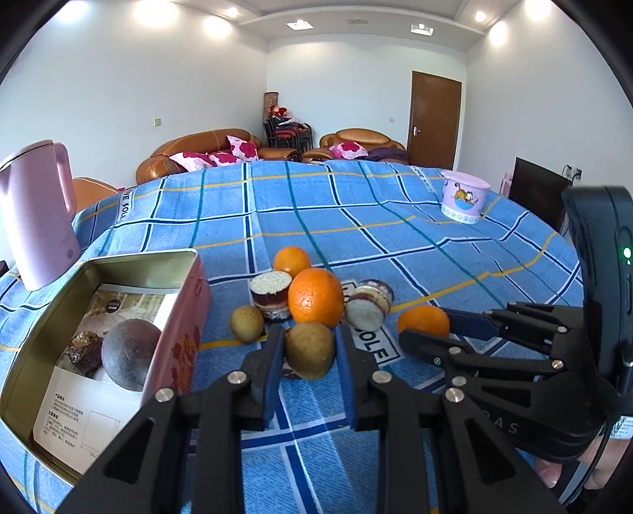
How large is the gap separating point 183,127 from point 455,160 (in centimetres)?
427.9

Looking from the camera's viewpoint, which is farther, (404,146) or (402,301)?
(404,146)

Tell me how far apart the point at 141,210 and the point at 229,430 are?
1.329 ft

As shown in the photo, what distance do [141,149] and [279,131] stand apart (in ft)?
7.47

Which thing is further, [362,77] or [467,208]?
[362,77]

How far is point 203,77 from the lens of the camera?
7.143 ft

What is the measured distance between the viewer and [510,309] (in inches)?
5.16

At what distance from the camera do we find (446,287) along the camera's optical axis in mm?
225

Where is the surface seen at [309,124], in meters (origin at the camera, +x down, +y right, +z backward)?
(-2.586, -0.008, -3.741)

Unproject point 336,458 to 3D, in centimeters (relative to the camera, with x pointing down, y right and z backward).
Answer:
(10.1, 1.5, -10.1)

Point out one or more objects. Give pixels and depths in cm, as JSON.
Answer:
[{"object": "brown-green round fruit", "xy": [309, 349], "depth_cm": 10.7}, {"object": "dark round fruit", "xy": [131, 354], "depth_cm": 10.4}, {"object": "open pink tin", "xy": [190, 300], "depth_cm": 15.6}]

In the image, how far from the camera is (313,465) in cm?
9.8

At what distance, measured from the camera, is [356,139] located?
3.34 meters

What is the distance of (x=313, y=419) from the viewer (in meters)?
0.12

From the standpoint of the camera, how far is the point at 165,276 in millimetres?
202

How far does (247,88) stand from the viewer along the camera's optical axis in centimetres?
305.1

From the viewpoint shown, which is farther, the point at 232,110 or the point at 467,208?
the point at 232,110

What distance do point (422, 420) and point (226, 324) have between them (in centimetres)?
16.1
